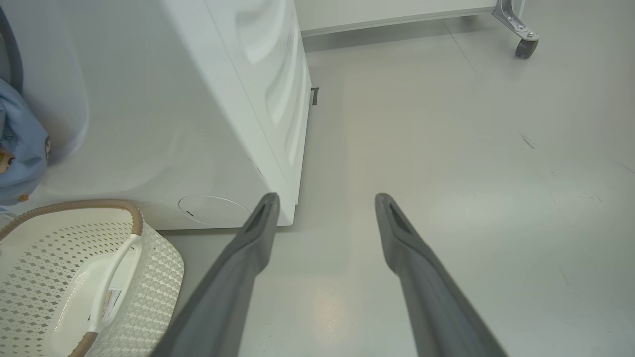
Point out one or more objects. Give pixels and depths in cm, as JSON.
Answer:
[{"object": "washing machine", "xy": [164, 123], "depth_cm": 24.0}, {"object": "castor wheel", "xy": [526, 46], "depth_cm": 61.7}]

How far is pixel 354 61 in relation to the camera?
798 mm

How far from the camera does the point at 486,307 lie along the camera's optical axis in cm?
32.3

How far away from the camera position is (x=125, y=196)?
0.358 m

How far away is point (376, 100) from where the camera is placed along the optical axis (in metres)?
0.646

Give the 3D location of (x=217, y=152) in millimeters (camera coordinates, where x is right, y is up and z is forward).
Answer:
(-108, 52, 272)

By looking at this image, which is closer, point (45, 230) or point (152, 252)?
point (152, 252)

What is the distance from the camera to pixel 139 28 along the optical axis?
17.0cm

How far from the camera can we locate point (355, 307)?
0.358m

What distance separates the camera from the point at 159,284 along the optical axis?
35.9cm

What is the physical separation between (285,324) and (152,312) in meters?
0.189

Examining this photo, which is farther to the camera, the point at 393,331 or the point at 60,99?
the point at 393,331

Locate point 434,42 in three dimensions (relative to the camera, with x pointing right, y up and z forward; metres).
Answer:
(0.400, 0.516, 0.776)

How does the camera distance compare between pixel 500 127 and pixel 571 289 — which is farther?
pixel 500 127

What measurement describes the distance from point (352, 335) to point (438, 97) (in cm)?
58.8

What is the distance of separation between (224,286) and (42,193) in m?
0.493

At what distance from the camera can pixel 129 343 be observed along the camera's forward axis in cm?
30.3

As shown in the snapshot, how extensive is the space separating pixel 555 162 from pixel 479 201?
179 mm
